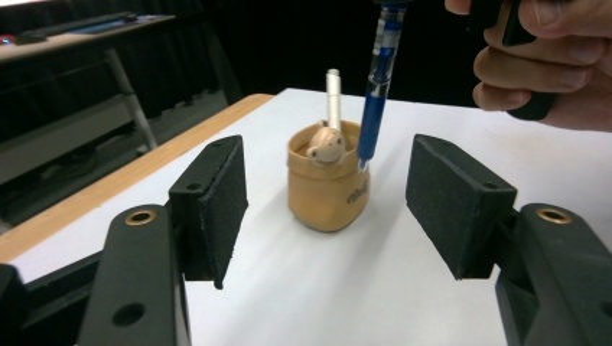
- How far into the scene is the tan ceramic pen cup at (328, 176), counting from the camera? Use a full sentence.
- The camera's distance to the tan ceramic pen cup at (328, 176) comes out to 25.9 cm.
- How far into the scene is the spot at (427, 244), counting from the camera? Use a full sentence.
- The camera's distance to the spot at (427, 244) comes out to 26.9 cm.
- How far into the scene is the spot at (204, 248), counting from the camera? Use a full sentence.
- The camera's distance to the spot at (204, 248) comes out to 7.9 cm.
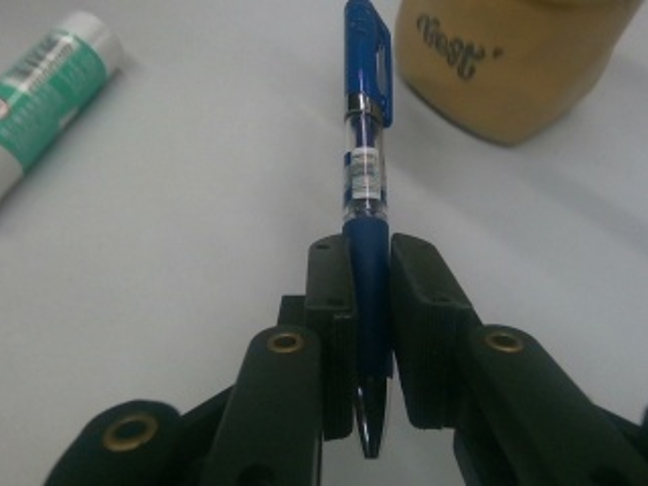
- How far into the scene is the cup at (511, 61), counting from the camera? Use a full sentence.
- The camera's distance to the cup at (511, 61) comes out to 14.8 cm.
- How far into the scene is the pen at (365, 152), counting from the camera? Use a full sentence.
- The camera's distance to the pen at (365, 152) comes out to 10.5 cm.
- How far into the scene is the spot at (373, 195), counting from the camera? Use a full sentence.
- The camera's distance to the spot at (373, 195) comes out to 10.0 cm.
